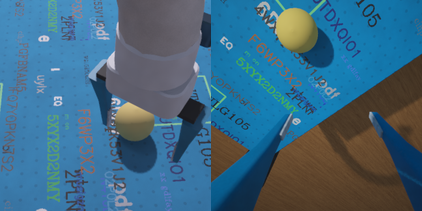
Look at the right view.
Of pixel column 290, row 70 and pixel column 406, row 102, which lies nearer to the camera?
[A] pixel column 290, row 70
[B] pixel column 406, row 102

[A] pixel column 290, row 70

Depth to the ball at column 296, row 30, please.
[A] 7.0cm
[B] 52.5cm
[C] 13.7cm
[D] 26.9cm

[C] 13.7cm

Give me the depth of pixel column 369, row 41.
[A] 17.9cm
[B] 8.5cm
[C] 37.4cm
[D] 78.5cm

[A] 17.9cm

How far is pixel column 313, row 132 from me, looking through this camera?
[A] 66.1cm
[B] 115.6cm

[B] 115.6cm

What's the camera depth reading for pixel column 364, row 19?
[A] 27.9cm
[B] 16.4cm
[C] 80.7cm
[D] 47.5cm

[B] 16.4cm

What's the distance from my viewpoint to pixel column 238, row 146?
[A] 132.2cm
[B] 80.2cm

[A] 132.2cm

